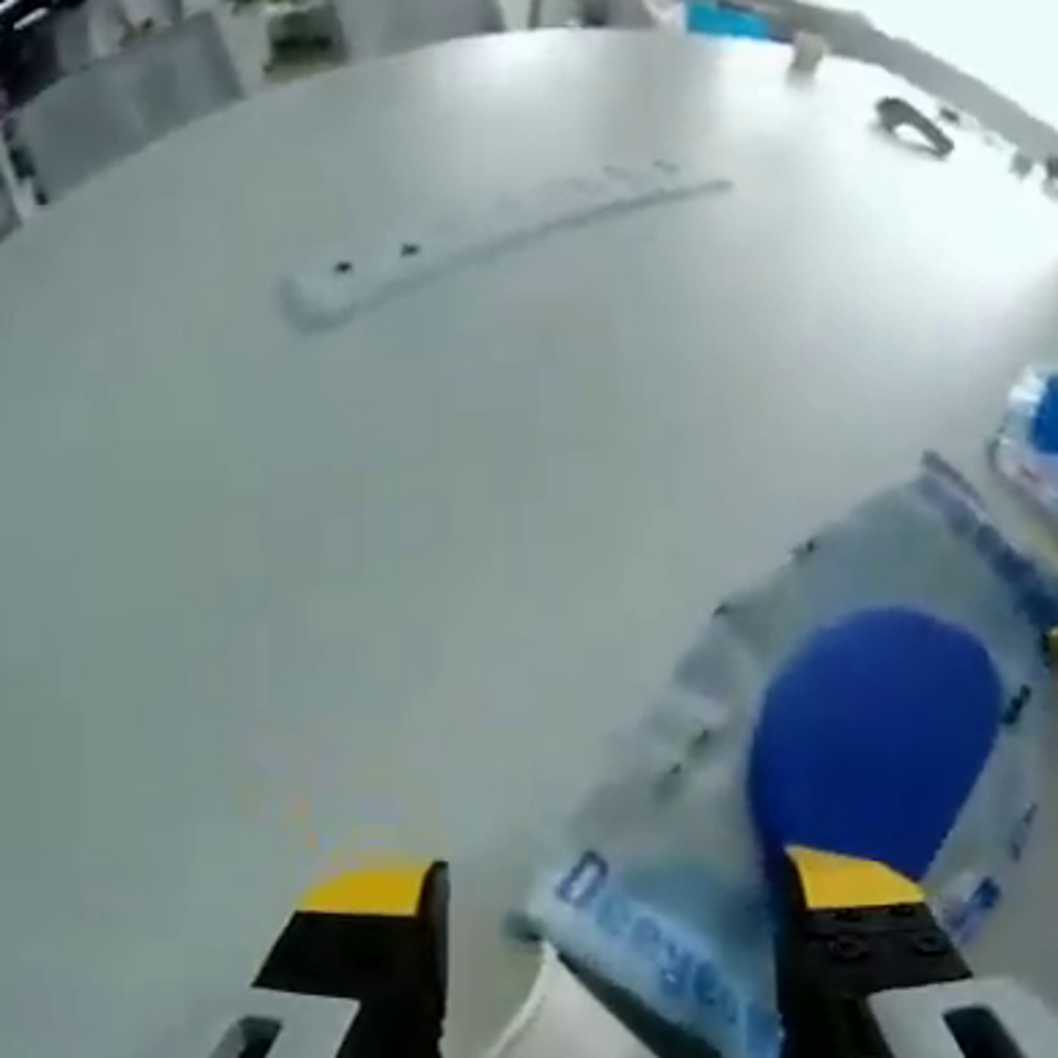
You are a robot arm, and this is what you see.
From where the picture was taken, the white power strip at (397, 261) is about 23 centimetres away.
